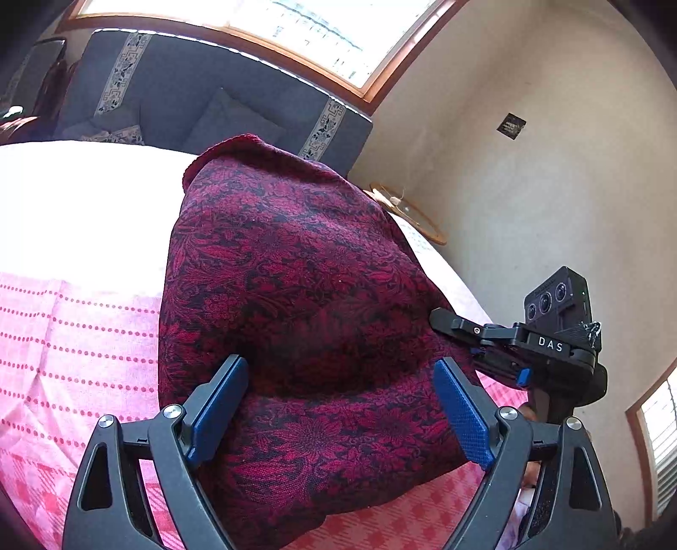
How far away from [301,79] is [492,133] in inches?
52.05

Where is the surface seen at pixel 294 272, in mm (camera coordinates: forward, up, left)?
(140, 8, 24)

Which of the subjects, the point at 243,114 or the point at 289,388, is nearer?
the point at 289,388

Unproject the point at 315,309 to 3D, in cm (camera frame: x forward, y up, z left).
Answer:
(14.2, -1.3, 1.3)

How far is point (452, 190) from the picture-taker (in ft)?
5.301

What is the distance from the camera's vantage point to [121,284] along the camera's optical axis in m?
0.151

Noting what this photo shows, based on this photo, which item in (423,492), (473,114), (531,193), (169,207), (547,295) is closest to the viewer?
(423,492)

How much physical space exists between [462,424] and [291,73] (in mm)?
1417

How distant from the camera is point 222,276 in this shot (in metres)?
0.124

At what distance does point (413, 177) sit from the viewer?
1815 millimetres

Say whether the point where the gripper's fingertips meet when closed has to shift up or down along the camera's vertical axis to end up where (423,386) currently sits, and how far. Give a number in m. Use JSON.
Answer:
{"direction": "down", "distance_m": 0.030}

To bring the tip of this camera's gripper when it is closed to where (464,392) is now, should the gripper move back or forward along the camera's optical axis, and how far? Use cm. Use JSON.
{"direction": "back", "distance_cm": 4.4}

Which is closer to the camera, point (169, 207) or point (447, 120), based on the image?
point (169, 207)

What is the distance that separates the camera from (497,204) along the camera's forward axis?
4.492 feet

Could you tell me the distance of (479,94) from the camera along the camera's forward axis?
136.2cm

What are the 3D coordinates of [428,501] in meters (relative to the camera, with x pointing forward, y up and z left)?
(0.160, -0.188, -0.078)

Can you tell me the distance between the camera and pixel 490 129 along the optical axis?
4.444 feet

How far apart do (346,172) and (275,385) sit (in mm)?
1368

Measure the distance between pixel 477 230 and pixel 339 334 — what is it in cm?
165.1

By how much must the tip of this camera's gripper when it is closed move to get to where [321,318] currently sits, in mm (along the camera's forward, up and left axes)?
(12, 17, 10)

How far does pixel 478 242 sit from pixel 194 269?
1683 mm

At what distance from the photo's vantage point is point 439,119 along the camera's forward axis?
1.496 meters

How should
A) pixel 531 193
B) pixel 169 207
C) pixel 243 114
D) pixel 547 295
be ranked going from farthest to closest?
pixel 531 193
pixel 243 114
pixel 169 207
pixel 547 295

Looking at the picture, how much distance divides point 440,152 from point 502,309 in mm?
1203

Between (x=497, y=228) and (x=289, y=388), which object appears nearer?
(x=289, y=388)

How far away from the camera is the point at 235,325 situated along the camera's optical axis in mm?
120

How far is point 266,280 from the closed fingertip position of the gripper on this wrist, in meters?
0.053
